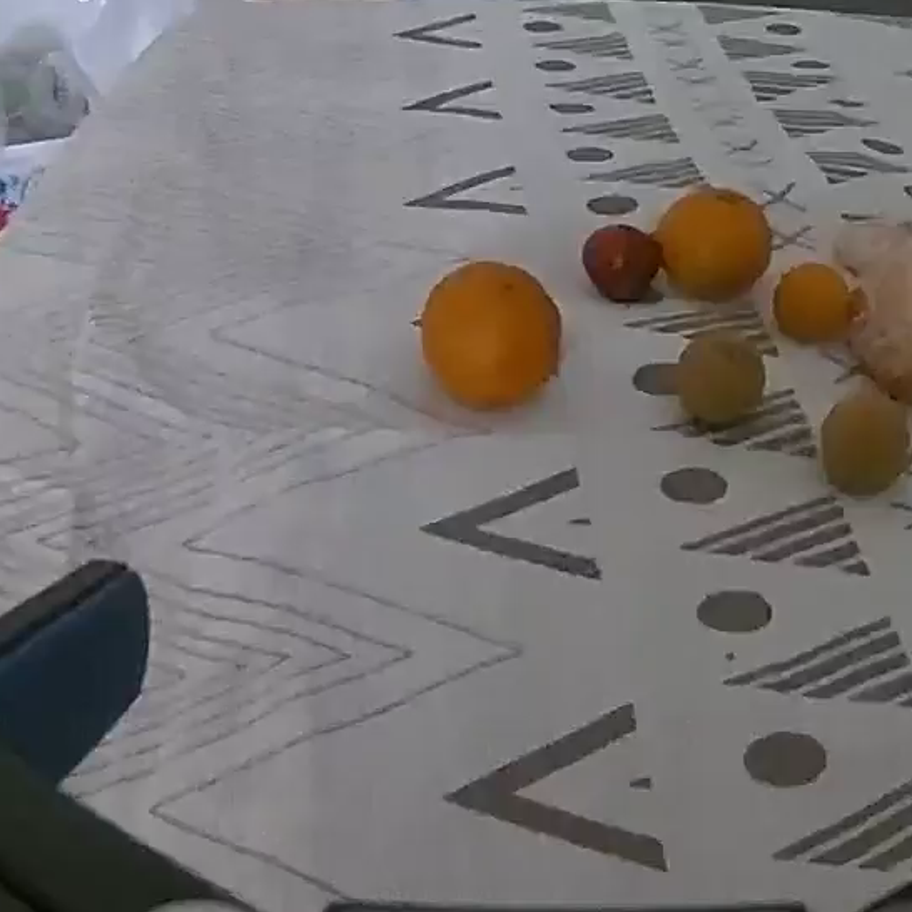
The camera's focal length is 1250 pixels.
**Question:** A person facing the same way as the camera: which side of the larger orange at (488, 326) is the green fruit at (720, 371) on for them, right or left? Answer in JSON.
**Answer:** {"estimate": "right"}

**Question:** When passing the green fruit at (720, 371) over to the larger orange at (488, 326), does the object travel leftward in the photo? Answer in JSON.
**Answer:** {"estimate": "yes"}

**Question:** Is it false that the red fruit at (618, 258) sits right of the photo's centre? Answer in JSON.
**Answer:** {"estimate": "no"}

